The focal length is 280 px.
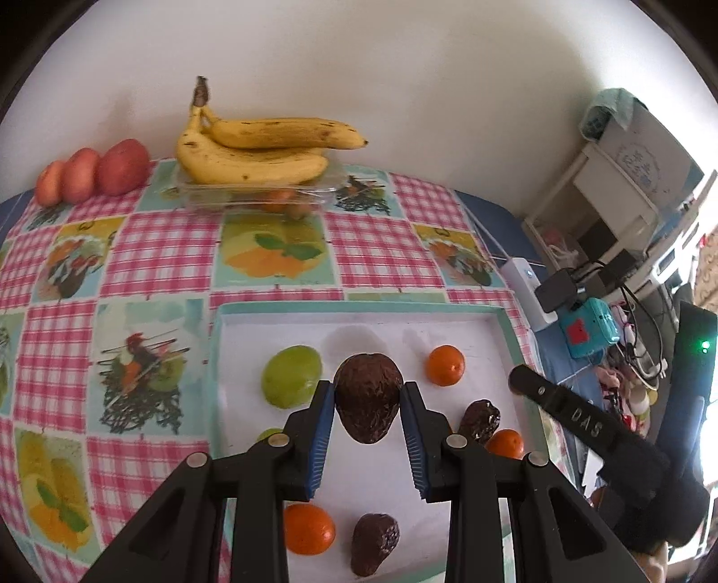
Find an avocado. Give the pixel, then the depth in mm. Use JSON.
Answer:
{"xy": [368, 396], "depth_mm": 117}

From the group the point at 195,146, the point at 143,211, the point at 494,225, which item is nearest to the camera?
the point at 195,146

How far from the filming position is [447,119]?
13.33 inches

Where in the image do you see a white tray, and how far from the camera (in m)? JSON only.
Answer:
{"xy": [359, 329], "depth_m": 0.238}

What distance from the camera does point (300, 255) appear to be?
0.841 feet

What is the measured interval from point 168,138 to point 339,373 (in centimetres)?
40.1

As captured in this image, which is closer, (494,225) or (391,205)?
(391,205)

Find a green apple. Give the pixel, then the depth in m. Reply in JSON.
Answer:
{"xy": [292, 381], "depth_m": 0.166}

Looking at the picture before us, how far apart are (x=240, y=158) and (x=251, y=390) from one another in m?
0.22

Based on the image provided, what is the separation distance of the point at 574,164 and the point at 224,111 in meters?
0.64

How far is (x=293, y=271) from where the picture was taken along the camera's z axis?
0.24 m

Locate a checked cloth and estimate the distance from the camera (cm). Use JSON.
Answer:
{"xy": [157, 265], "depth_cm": 19.8}

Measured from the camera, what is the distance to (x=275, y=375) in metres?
0.17

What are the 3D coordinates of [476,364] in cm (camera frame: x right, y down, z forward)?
(11.5, 5.0, 26.3)

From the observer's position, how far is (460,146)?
385mm

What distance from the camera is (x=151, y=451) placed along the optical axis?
13.5 cm

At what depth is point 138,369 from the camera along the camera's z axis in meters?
0.16

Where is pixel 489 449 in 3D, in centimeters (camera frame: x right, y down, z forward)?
(11.4, 12.1, 20.9)

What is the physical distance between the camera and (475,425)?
0.658 ft

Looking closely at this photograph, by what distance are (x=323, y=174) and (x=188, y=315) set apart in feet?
0.64
